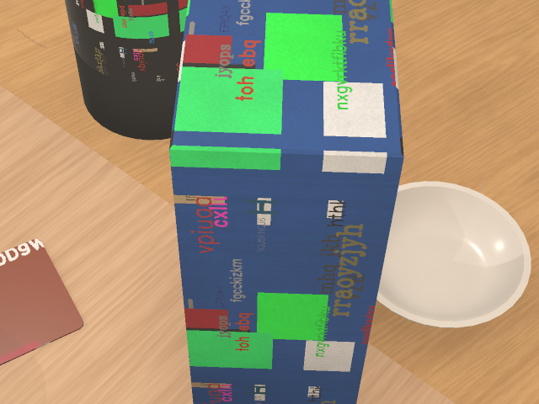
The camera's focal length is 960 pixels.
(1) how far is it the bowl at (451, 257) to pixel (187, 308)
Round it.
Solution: 7 inches
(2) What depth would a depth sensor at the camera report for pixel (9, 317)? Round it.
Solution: 16 inches
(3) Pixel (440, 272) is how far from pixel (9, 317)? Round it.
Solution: 7 inches
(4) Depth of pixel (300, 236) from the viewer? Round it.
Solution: 11 inches
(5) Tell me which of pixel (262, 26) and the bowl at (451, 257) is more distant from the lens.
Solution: The bowl at (451, 257)
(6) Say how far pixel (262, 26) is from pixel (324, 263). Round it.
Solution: 3 inches
